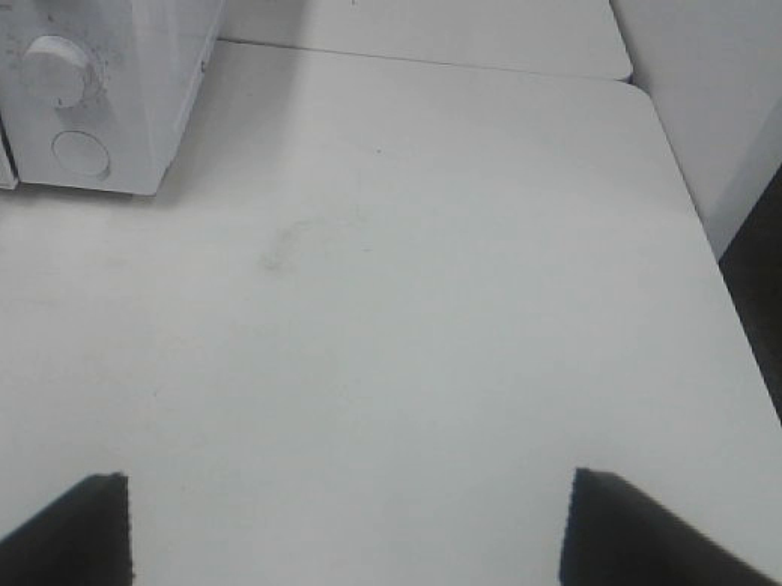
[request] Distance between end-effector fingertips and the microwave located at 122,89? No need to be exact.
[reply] Roughly 0.39 m
